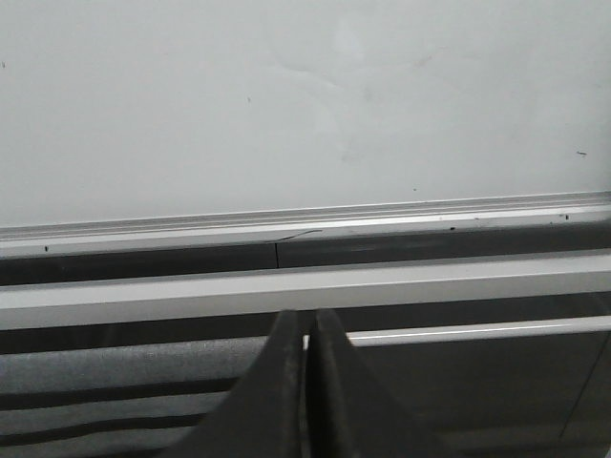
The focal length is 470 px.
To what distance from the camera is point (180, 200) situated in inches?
9.55

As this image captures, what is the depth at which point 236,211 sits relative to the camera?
248mm

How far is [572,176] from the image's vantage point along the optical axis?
24.3 cm

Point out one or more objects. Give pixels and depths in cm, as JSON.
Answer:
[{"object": "whiteboard", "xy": [286, 106], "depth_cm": 22.0}]

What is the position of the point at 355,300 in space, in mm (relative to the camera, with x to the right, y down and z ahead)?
(29, 54, 280)

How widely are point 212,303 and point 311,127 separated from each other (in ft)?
0.393

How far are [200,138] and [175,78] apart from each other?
30 mm

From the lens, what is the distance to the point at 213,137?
227mm

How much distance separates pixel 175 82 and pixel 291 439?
182mm

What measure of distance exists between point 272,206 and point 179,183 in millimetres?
49

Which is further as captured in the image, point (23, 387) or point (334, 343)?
point (23, 387)

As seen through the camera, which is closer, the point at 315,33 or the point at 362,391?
the point at 362,391

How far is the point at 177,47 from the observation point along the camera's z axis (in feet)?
0.673

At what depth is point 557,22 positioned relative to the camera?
205 mm

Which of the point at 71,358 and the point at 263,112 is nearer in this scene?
the point at 263,112

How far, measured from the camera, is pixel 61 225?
0.247 metres

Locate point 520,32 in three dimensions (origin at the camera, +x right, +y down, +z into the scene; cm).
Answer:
(9.3, -7.7, 20.6)

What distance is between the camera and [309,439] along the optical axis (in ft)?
0.326
